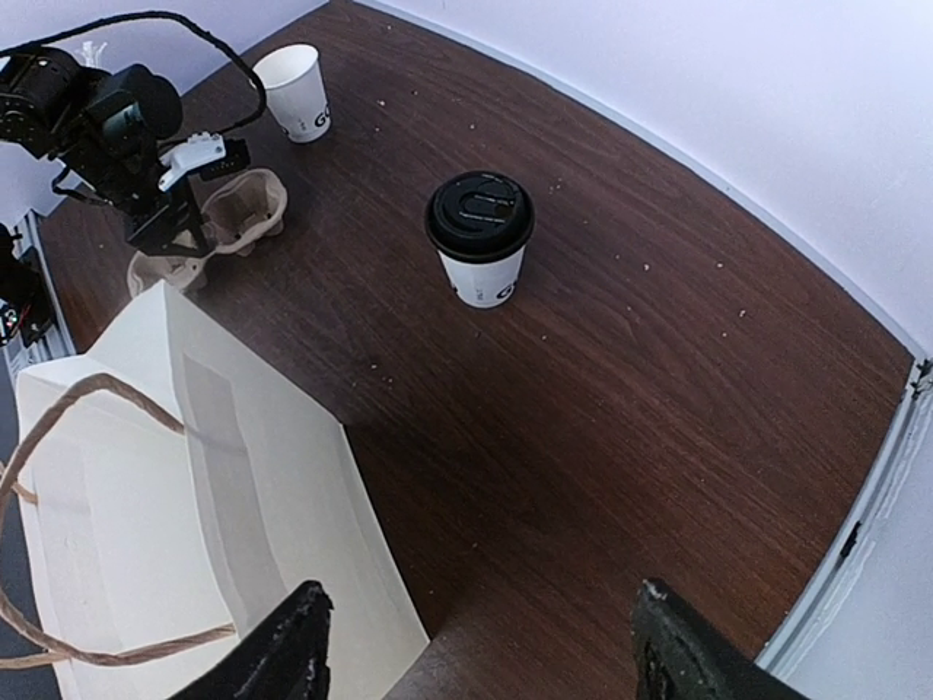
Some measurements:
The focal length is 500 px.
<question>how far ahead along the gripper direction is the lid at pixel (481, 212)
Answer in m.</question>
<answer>Roughly 0.327 metres.</answer>
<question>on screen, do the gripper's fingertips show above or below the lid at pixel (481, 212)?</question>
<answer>Below.</answer>
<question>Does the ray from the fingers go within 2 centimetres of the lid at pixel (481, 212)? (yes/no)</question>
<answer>no</answer>
